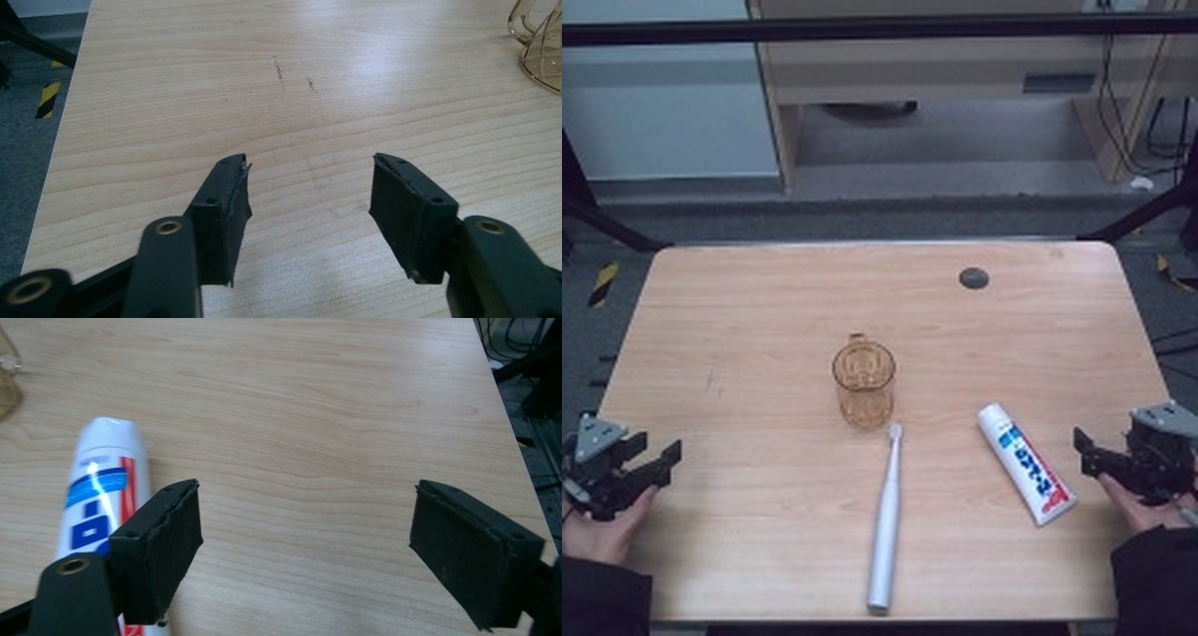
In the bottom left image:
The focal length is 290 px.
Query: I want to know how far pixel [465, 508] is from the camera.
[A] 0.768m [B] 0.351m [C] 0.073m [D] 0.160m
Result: C
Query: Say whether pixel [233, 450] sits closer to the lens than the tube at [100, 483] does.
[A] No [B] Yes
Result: A
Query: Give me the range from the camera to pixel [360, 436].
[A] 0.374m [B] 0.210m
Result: B
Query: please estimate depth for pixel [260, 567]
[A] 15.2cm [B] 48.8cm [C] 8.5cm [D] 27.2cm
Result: A
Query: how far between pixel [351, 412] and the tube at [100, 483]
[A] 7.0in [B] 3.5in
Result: A
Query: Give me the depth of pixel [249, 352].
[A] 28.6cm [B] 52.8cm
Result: A
